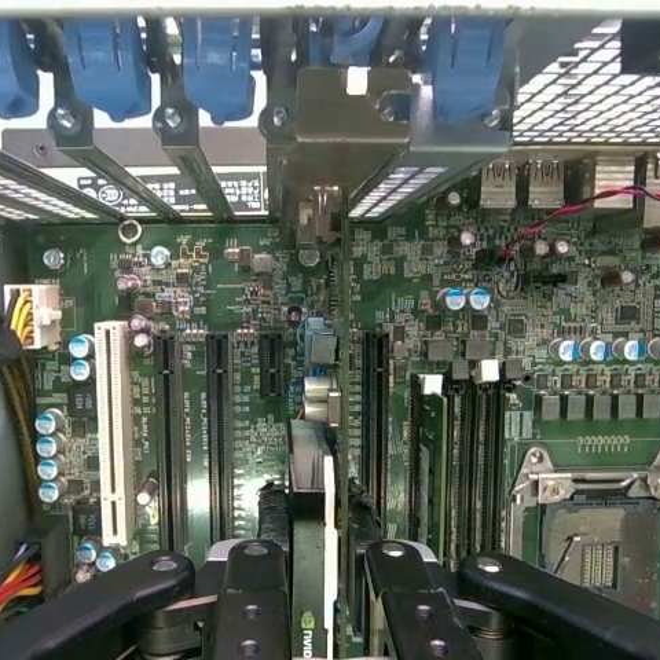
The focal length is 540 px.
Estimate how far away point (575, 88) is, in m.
0.13
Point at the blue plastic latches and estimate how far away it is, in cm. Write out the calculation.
Position in the image: (106, 62)
Opposite edges: (72, 75), (145, 60)
Span in the image = sqrt((145 - 72)^2 + (75 - 60)^2) = 75 px
True span ≈ 1.2 cm
Distance from the camera = focal length * true span / span in the image = 540 * 1.2 / 75 = 8.6 cm
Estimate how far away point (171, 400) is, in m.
0.22
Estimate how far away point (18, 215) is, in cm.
18.8
